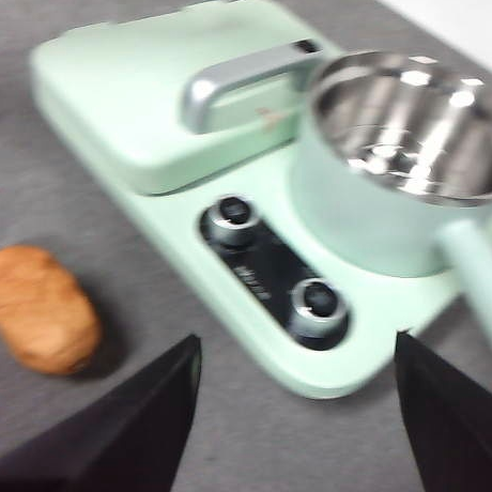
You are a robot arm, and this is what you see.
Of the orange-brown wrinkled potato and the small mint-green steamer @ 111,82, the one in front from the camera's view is the orange-brown wrinkled potato.
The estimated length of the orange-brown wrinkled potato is 9.2 cm.
